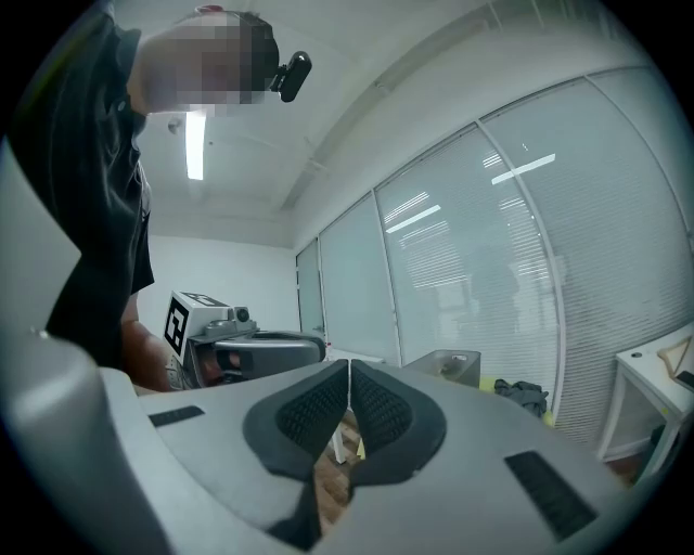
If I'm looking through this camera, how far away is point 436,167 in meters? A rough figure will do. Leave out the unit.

1.0

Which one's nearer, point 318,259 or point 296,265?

point 318,259

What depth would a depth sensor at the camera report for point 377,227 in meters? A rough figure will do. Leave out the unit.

1.5

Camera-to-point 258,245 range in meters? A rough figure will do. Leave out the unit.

2.8

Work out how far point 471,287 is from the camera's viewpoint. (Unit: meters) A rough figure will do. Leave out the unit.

0.9

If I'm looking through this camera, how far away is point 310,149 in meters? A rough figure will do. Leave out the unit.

1.9

